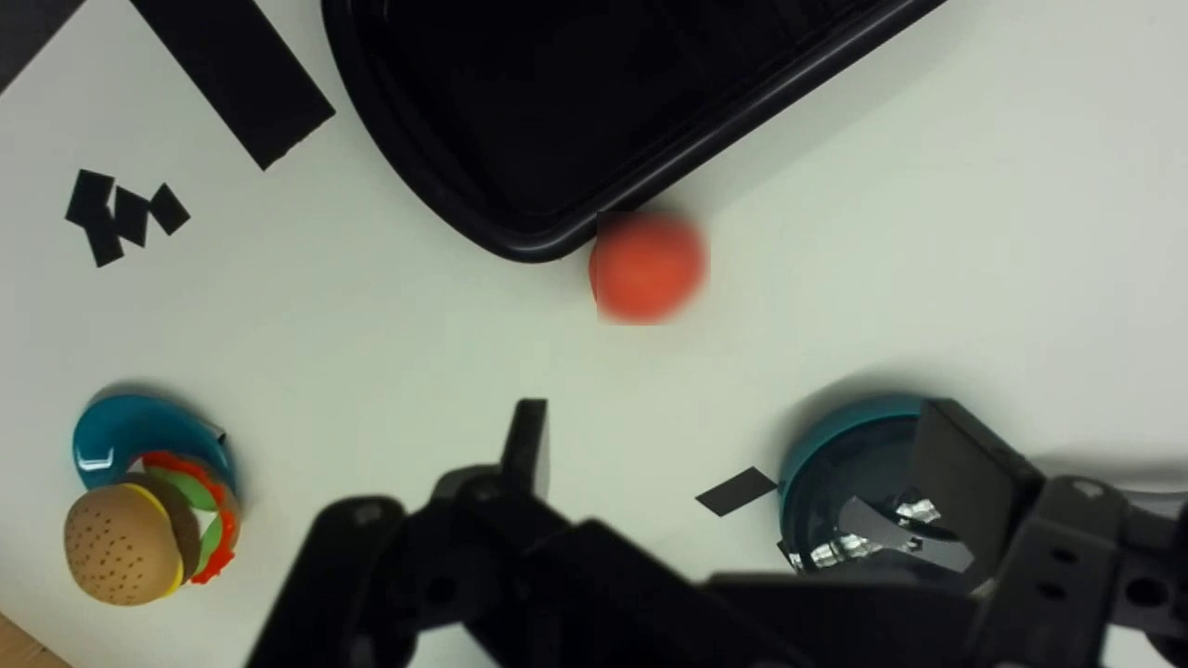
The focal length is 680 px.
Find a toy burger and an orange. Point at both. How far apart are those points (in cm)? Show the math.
Toy burger: at (125, 546), depth ≈ 34.3 cm
Orange: at (648, 270), depth ≈ 28.1 cm
Gap in the image plane ≈ 29.1 cm
Depth gap = 34.3 - 28.1 = 6.2 cm
Straight-line distance = √(gap in the image plane² + depth gap²) = √(29.1² + 6.2²) = 29.8 cm
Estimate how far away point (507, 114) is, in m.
0.31
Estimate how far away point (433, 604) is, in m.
0.12
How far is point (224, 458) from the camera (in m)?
0.39
